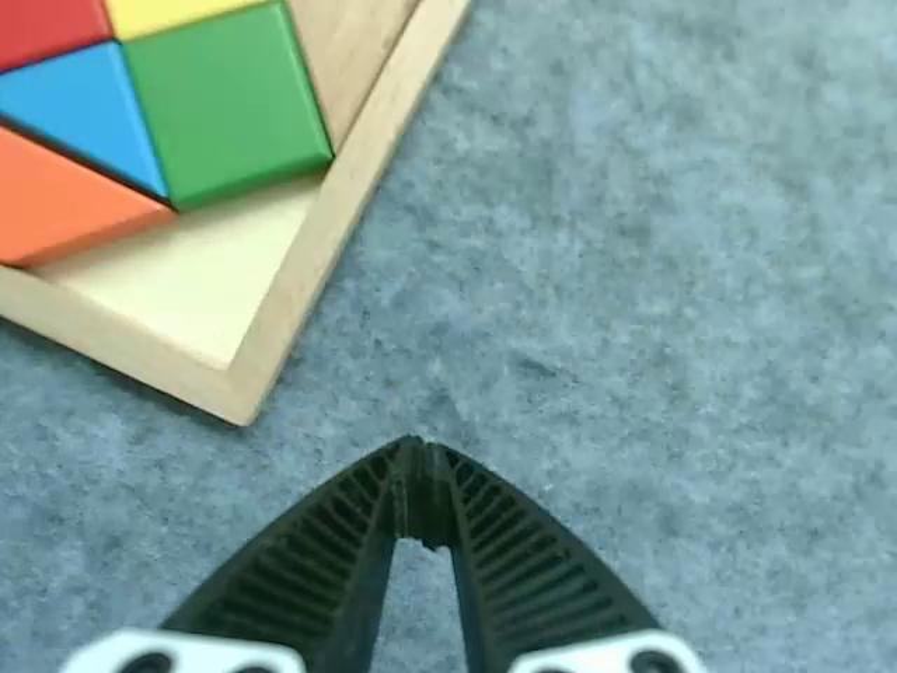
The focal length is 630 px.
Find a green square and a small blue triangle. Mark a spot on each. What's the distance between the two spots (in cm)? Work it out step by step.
Green square: pixel (226, 94), depth: about 13.4 cm
Small blue triangle: pixel (73, 98), depth: about 13.2 cm
Gap across the image: about 3.1 cm
Depth gap = 13.4 - 13.2 = 0.2 cm
Total distance = sqrt(gap across the image^2 + depth gap^2) = sqrt(3.1^2 + 0.2^2) = 3.1 cm
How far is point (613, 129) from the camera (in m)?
0.15
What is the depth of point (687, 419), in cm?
15.5
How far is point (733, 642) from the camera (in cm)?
15.7
